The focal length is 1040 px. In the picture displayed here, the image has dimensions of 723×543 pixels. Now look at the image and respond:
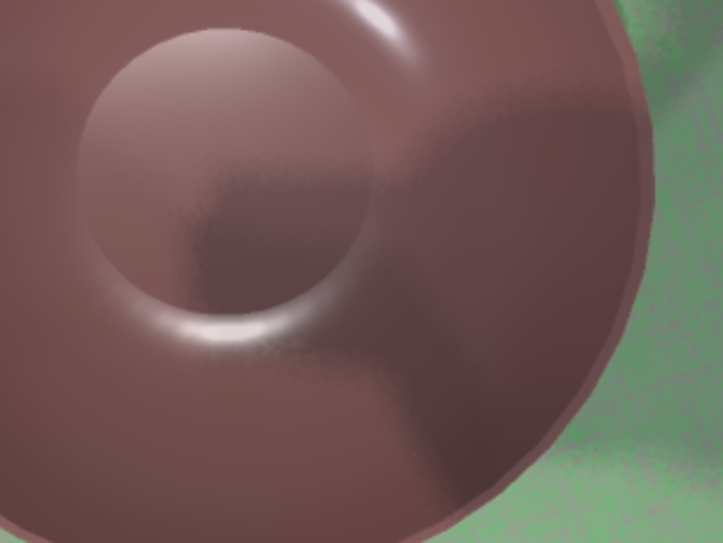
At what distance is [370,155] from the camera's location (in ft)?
0.89

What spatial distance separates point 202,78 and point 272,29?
21 mm

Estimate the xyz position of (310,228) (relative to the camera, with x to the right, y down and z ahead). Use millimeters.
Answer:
(-14, -11, 276)

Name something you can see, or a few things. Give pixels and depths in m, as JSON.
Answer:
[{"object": "bowl", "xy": [225, 207], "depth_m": 0.271}]

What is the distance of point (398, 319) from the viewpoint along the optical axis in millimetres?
281

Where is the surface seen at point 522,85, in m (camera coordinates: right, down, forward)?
(0.036, -0.043, 0.247)

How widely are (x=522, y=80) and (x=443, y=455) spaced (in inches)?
3.68

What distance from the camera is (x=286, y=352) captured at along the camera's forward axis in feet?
0.94

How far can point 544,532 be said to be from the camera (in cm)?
32.6

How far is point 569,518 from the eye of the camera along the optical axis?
12.80 inches

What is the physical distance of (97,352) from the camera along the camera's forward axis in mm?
274

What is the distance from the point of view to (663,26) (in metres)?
0.27

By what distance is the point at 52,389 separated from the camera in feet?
0.87
